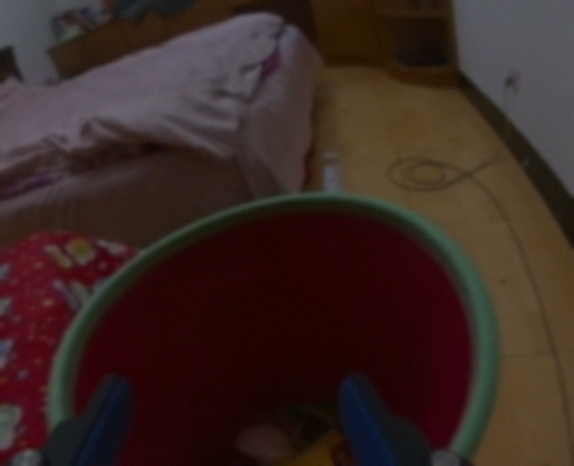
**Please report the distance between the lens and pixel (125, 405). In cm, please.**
9.7 centimeters

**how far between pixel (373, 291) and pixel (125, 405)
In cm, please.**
21.7 centimeters

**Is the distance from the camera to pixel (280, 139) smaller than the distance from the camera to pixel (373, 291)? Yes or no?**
No

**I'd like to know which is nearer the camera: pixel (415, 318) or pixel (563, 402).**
Pixel (415, 318)

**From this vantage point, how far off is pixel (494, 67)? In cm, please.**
148.1 centimeters

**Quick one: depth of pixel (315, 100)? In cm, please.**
226.4 centimeters

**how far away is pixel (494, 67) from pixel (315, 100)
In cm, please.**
107.1 centimeters

